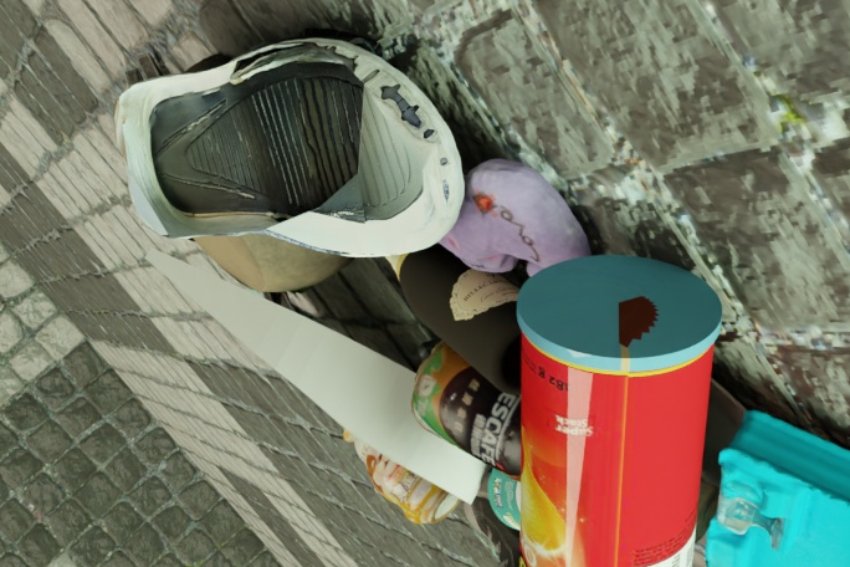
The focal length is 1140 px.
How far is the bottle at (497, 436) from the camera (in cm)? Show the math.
Opposite edges: (421, 363), (730, 438)
Physical span parallel to the image plane ≈ 16.6 cm
Apparent span = √((730 − 421)² + (438 − 363)²) = 318 px
Distance from the camera = focal length × physical span ÷ apparent span = 1140 × 16.6 ÷ 318 = 59.5 cm
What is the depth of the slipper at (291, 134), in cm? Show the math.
Opposite edges: (119, 147), (458, 149)
Physical span parallel to the image plane ≈ 17.7 cm
Apparent span = √((458 − 119)² + (149 − 147)²) = 339 px
Distance from the camera = focal length × physical span ÷ apparent span = 1140 × 17.7 ÷ 339 = 59.5 cm
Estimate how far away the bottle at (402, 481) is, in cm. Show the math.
Opposite edges: (342, 435), (458, 505)
Physical span parallel to the image plane ≈ 11.2 cm
Apparent span = √((458 − 342)² + (505 − 435)²) = 135 px
Distance from the camera = focal length × physical span ÷ apparent span = 1140 × 11.2 ÷ 135 = 94.6 cm
